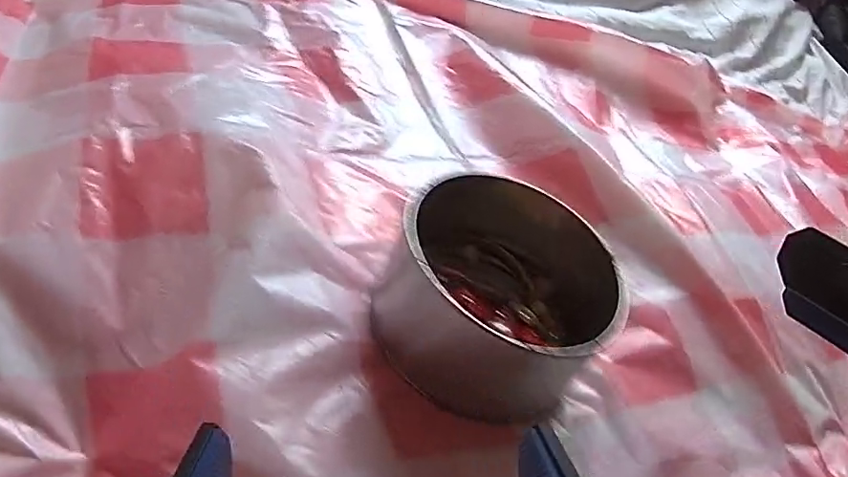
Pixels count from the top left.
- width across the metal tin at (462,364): 9 centimeters
